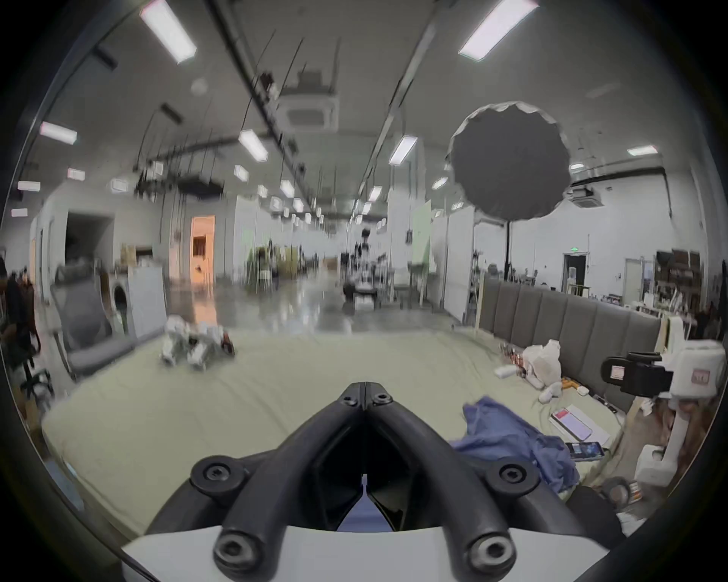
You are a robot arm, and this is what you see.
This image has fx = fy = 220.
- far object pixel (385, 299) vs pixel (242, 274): Pixel (242, 274)
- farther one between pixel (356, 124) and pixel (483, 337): Pixel (356, 124)
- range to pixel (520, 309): 3.2 feet
